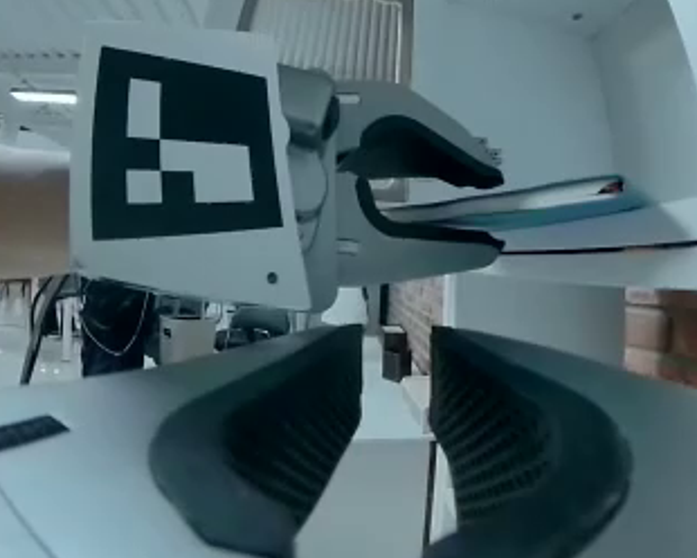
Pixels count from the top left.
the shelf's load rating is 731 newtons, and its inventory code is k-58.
Prompt: So how much further back is the spot at pixel (513, 248) than the spot at pixel (439, 140), then, in mm? Tell me briefly.
Response: The gap is 53 millimeters.

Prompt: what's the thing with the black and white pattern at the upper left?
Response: a square fiducial marker

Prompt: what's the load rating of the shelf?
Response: 731 newtons

Prompt: The point @ (560, 196) is how far from the camera, in mm? Tell me briefly.
Response: It's 119 millimeters away.

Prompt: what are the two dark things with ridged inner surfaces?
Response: they're the fingers of a gripper.

Prompt: Distance of the spot at pixel (216, 52) from the lens, in mm? Tell me briefly.
Response: I'd estimate 87 millimeters.

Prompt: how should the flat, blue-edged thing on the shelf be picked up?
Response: pinch it by its edge and slide it out gently

